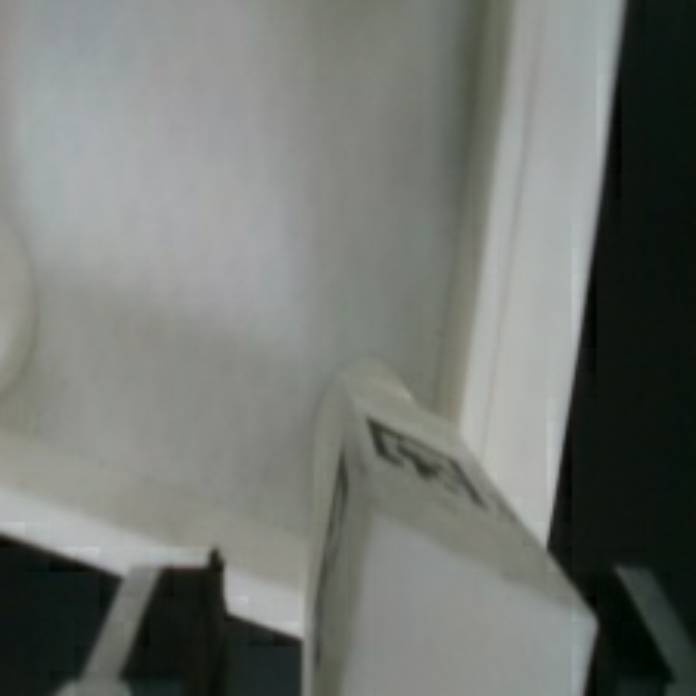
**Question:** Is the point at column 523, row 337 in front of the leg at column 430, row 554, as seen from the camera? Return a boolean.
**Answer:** False

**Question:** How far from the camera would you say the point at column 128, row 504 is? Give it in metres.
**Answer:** 0.135 metres.

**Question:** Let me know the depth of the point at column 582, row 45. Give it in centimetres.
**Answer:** 12.3 centimetres.

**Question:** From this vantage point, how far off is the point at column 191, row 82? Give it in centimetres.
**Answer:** 14.2 centimetres.

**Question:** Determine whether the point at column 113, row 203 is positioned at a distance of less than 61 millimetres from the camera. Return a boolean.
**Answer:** False

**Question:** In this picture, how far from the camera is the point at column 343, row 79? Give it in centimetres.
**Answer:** 14.7 centimetres.

